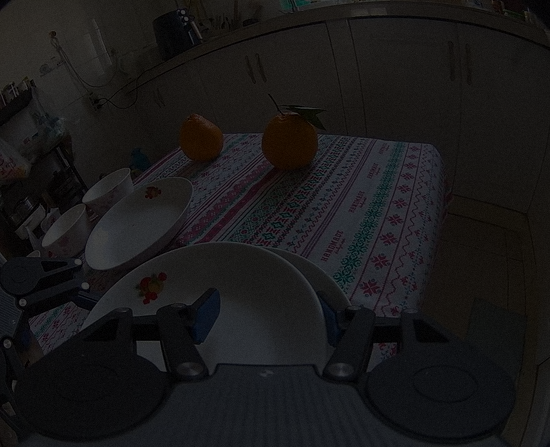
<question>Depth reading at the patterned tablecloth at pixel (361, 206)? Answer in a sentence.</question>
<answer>The range from the camera to the patterned tablecloth at pixel (361, 206) is 26.8 cm.</answer>
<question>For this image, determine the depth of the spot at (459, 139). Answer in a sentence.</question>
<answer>Relative to the camera, the spot at (459, 139) sits at a depth of 68.0 cm.</answer>
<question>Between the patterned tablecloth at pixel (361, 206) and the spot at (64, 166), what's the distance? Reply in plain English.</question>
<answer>Straight-line distance, the patterned tablecloth at pixel (361, 206) to the spot at (64, 166): 190.7 cm.</answer>
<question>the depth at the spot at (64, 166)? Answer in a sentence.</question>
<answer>The spot at (64, 166) is at a depth of 132.9 cm.</answer>
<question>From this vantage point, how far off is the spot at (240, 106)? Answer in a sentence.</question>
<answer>From the viewpoint of this photo, the spot at (240, 106) is 117.5 cm away.</answer>
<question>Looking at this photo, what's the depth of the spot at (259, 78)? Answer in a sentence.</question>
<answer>The spot at (259, 78) lies at roughly 99.8 cm from the camera.</answer>
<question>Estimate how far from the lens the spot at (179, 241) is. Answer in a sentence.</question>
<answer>In camera coordinates, the spot at (179, 241) has a depth of 30.0 cm.</answer>
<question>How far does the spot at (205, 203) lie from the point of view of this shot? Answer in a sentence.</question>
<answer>The spot at (205, 203) has a depth from the camera of 35.4 cm.</answer>
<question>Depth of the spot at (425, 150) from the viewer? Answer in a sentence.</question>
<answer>The estimated depth of the spot at (425, 150) from the camera is 31.7 cm.</answer>
